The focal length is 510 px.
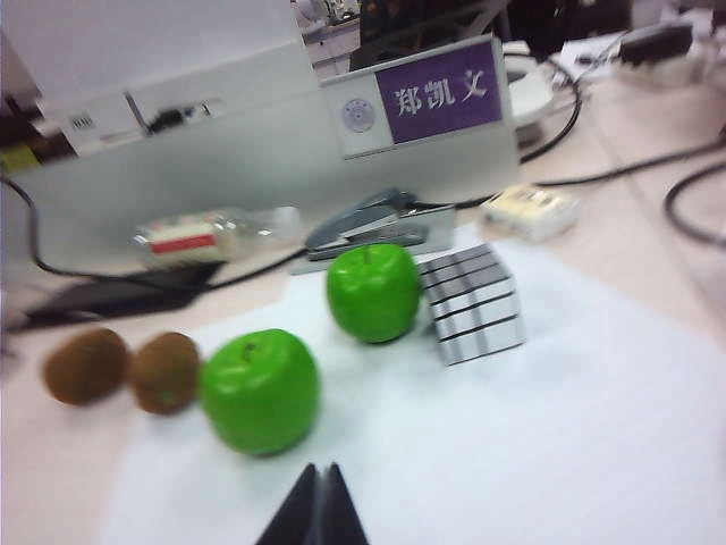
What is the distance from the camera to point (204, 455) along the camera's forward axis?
0.369 m

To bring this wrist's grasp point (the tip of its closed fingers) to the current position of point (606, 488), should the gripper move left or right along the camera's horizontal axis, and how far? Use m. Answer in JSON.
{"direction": "right", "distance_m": 0.131}

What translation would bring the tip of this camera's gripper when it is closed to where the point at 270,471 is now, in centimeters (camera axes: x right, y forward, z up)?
(-5.6, 24.4, -9.4)

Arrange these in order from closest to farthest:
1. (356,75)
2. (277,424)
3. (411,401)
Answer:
(277,424), (411,401), (356,75)

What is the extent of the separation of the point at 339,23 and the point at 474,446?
3.830 m

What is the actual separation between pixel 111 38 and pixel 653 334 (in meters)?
0.803

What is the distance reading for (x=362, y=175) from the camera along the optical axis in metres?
0.611

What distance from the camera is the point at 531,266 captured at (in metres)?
0.455

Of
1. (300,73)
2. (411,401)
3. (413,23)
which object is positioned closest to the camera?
(411,401)

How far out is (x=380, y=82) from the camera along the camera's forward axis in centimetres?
54.5

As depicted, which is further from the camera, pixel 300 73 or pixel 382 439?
pixel 300 73

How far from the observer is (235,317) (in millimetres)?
529

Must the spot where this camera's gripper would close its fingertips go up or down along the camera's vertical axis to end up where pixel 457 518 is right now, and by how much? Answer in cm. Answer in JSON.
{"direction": "down", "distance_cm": 9.5}

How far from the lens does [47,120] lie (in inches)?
39.55

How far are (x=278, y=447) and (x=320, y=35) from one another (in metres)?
3.859

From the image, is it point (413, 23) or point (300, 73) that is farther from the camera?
point (413, 23)

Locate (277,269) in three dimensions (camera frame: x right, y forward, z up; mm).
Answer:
(-107, 595, 1)

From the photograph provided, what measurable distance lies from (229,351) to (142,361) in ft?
0.369

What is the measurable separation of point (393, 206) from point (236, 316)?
197 millimetres

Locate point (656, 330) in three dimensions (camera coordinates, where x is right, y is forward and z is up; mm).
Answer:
(193, 350, -41)

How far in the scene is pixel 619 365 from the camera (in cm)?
33.4

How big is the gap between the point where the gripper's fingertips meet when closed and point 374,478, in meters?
0.234

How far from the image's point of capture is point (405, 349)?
0.407 metres

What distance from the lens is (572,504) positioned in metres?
0.266

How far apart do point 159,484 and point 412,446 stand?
17.9 cm

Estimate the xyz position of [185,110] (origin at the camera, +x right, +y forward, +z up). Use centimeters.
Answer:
(-27.4, 77.2, 23.8)

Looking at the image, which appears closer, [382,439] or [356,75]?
[382,439]
